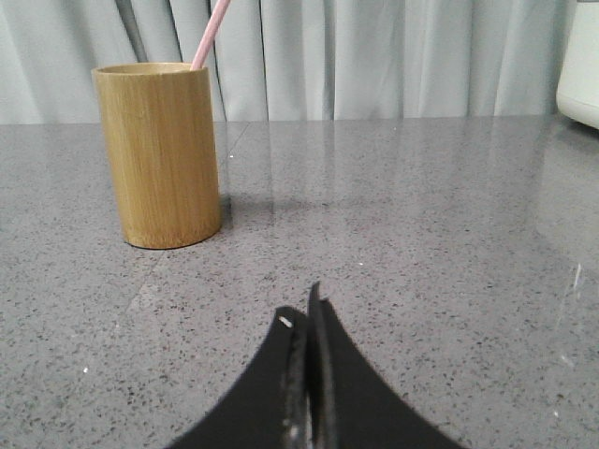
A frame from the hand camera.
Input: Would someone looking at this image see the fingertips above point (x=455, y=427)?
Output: Yes.
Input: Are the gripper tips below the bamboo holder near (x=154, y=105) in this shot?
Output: Yes.
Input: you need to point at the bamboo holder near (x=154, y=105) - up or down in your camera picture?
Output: Camera frame says up.
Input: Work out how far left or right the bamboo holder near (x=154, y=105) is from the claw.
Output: Close to 101mm left.
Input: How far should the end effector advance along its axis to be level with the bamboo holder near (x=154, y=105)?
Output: 221mm in the pointing direction.
